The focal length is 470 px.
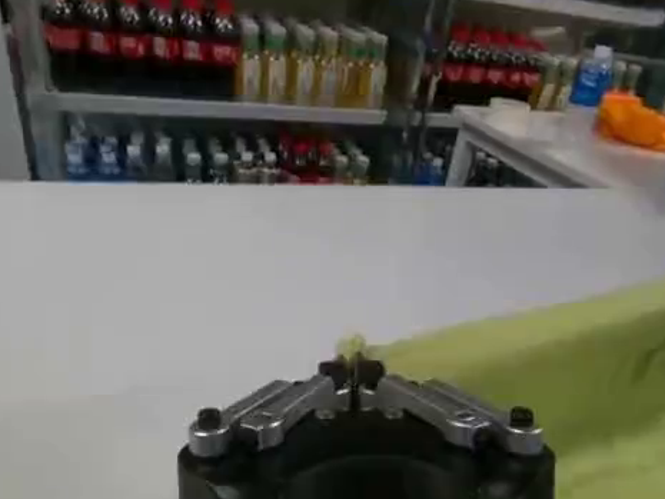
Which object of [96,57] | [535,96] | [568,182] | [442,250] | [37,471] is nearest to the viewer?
[37,471]

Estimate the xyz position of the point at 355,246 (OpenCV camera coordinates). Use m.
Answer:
(0.024, -0.003, 0.499)

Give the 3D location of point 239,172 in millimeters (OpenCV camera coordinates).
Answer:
(-258, -214, 1306)

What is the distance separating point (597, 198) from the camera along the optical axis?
75.4cm

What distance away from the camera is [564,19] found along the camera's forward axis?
1.756 m

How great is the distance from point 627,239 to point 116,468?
0.638m

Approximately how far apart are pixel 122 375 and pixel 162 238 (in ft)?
0.604

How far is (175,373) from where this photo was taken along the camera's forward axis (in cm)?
30.8

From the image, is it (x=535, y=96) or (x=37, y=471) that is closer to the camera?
(x=37, y=471)

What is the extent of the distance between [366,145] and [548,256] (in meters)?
1.034

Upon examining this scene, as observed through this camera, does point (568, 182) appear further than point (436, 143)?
No

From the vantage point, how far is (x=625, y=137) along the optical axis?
1152 mm

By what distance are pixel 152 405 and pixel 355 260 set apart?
9.66 inches

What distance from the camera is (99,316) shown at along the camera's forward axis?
0.346 meters

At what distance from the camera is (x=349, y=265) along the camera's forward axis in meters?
0.465

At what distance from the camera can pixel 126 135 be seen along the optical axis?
132.5 cm

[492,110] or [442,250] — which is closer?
[442,250]

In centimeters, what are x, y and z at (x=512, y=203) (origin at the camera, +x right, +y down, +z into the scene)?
(25.4, -6.4, 67.2)

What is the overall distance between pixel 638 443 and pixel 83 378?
0.347 m

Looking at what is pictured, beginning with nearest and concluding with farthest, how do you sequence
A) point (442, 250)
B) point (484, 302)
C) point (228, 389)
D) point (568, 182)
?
point (228, 389)
point (484, 302)
point (442, 250)
point (568, 182)

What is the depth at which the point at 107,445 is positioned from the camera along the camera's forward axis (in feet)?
0.837

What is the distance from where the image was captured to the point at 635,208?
2.417ft

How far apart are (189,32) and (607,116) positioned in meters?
1.029
